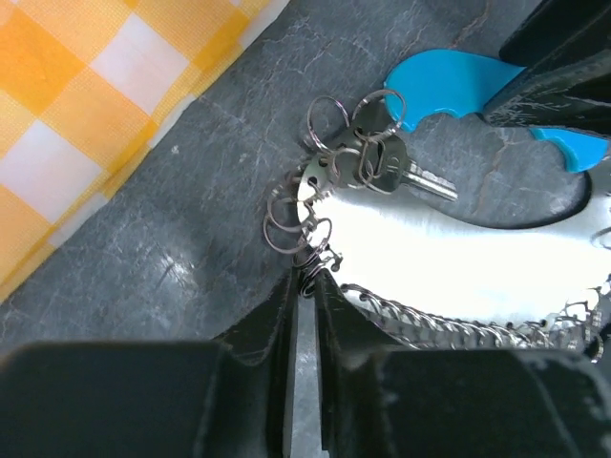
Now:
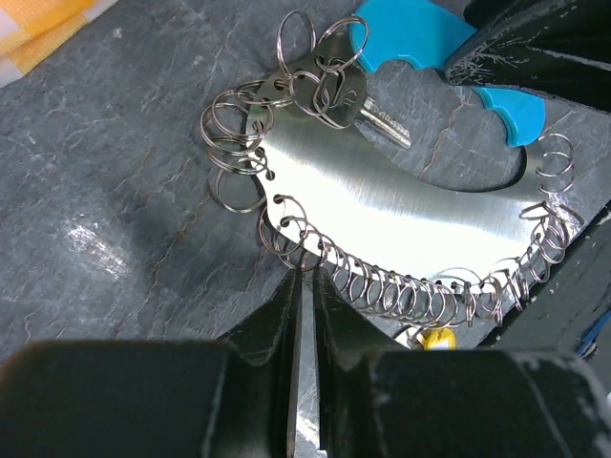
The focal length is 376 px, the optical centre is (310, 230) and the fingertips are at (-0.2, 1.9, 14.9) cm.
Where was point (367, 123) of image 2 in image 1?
[412, 184]
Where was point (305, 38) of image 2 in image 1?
[338, 117]
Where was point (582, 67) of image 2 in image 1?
out of view
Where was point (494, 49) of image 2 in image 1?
[530, 98]
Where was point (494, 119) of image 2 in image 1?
[544, 152]
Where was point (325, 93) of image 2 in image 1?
[368, 164]
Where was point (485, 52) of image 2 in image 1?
[521, 101]
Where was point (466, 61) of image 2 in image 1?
[503, 109]
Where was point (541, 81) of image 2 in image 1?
[589, 120]
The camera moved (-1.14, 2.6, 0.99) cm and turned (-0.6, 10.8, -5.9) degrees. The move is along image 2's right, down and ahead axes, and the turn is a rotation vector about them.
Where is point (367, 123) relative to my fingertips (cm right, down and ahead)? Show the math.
In image 1: (412, 184)
Lens distortion: small
With the camera's turn undone = (412, 184) rotated by (0.6, -10.8, 5.9) degrees = (343, 188)
Shift in y = 188 - 123 = 65 px
Pixels from centre = 188 - 230 = -42 px
Depth = (focal length * move down - pixels from centre * move ahead) / shift = (376 * 2.6 - (-42) * 0.99) / 65 = (977.6 - (-41.58)) / 65 = 1019.18 / 65 = 15.7 cm
Right of the camera = (x - centre x) * depth / focal length = (367 - 310) * 15.7 / 376 = 2.4 cm
Down from the camera = (y - centre y) * depth / focal length = (123 - 230) * 15.7 / 376 = -4.5 cm
Offset = (right, down, depth) - fingertips = (2.4, -4.5, 15.7) - (-0.2, 1.9, 14.9) = (2.6, -6.4, 0.8) cm
Between the fingers? no
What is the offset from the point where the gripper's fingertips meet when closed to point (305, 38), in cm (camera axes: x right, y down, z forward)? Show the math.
In image 1: (338, 117)
Lens distortion: small
With the camera's turn undone = (338, 117) rotated by (0.6, -10.8, 5.9) degrees = (279, 112)
Shift in y = 112 - 38 = 74 px
Pixels from centre = 112 - 230 = -118 px
Depth = (focal length * move down - pixels from centre * move ahead) / shift = (376 * 2.6 - (-118) * 0.99) / 74 = (977.6 - (-116.82)) / 74 = 1094.42 / 74 = 14.8 cm
Right of the camera = (x - centre x) * depth / focal length = (305 - 310) * 14.8 / 376 = -0.2 cm
Down from the camera = (y - centre y) * depth / focal length = (38 - 230) * 14.8 / 376 = -7.6 cm
Offset = (right, down, depth) - fingertips = (-0.2, -7.6, 14.8) - (-0.2, 1.9, 14.9) = (0.0, -9.5, -0.1) cm
Between the fingers? no
